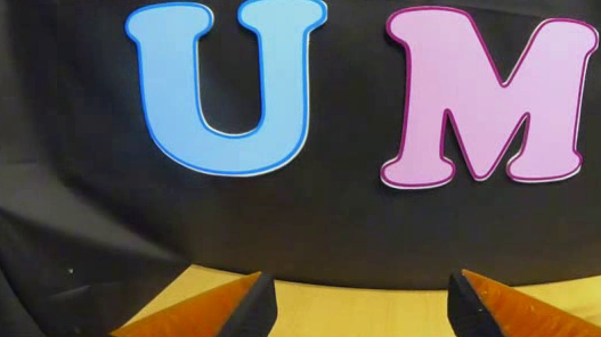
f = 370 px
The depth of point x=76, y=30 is 55.5 centimeters.
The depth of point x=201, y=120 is 56.5 centimeters.
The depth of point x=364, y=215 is 60.4 centimeters.
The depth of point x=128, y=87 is 57.1 centimeters.
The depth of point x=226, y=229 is 68.6 centimeters.
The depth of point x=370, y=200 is 58.7 centimeters.
